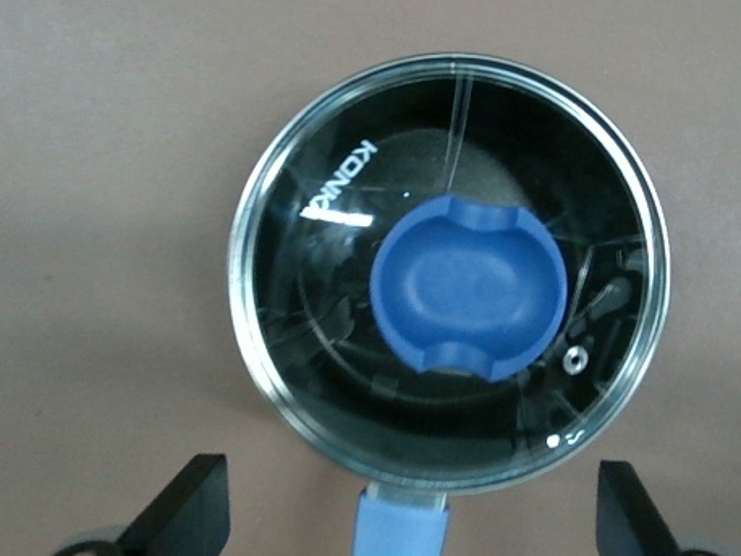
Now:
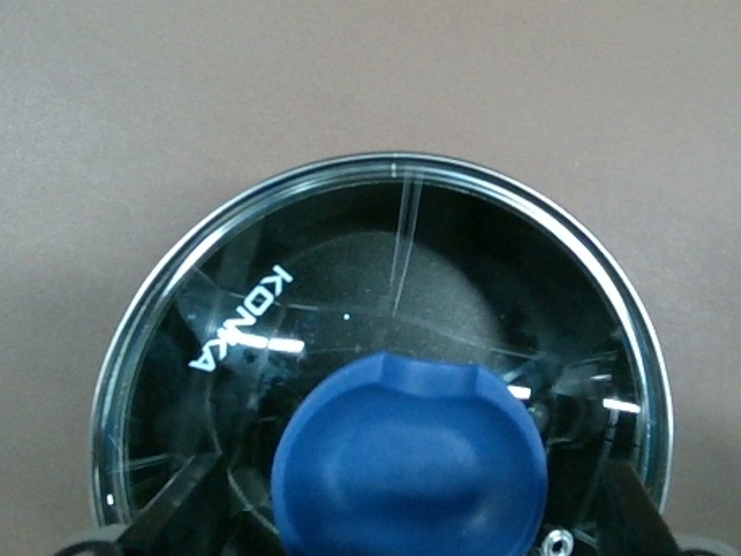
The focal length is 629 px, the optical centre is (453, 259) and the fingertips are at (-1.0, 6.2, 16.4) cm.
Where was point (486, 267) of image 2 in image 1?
[522, 159]
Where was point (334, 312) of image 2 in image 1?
[397, 191]
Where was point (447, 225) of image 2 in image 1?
[492, 122]
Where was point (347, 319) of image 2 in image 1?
[407, 196]
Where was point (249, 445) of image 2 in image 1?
[337, 294]
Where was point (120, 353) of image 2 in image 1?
[248, 207]
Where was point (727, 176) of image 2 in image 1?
[740, 84]
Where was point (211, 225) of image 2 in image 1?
[311, 111]
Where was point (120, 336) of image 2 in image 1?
[247, 195]
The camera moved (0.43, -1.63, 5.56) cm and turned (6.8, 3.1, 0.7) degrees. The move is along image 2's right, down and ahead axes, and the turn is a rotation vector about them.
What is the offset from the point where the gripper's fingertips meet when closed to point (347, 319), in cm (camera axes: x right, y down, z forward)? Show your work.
Same point in image 1: (407, 196)
Lens distortion: small
Corrected for the turn = (407, 196) rotated by (-6.8, -3.1, -0.7) degrees = (373, 272)
Shift in y = 272 − 319 = -47 px
Pixels from centre = 272 − 259 = 13 px
Depth = (focal length × move down − pixels from centre × move ahead) ÷ shift = (629 × (-1.63) − 13 × 5.56) ÷ (-47) = (-1025.27 − 72.28) ÷ (-47) = -1097.55 ÷ (-47) = 23.4 cm
Right of the camera = (x − centre x) × depth ÷ focal length = (347 − 453) × 23.4 ÷ 629 = -3.9 cm
Down from the camera = (y − centre y) × depth ÷ focal length = (319 − 259) × 23.4 ÷ 629 = 2.2 cm
Offset = (right, down, depth) − fingertips = (-3.9, 2.2, 23.4) − (-1.0, 6.2, 16.4) = (-2.9, -4.0, 7.0) cm
Between the fingers? no
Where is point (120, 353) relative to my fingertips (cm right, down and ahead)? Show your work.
Same point in image 1: (248, 207)
Lens distortion: small
Corrected for the turn = (248, 207) rotated by (-6.8, -3.1, -0.7) degrees = (210, 284)
Shift in x = 210 − 120 = 90 px
Pixels from centre = 210 − 453 = -243 px
Depth = (focal length × move right − pixels from centre × move ahead) ÷ shift = (629 × 0.43 − (-243) × 5.56) ÷ 90 = (270.47 − (-1351.08)) ÷ 90 = 1621.55 ÷ 90 = 18.0 cm
Right of the camera = (x − centre x) × depth ÷ focal length = (120 − 453) × 18.0 ÷ 629 = -9.5 cm
Down from the camera = (y − centre y) × depth ÷ focal length = (353 − 259) × 18.0 ÷ 629 = 2.7 cm
Offset = (right, down, depth) − fingertips = (-9.5, 2.7, 18.0) − (-1.0, 6.2, 16.4) = (-8.5, -3.5, 1.6) cm
Between the fingers? no
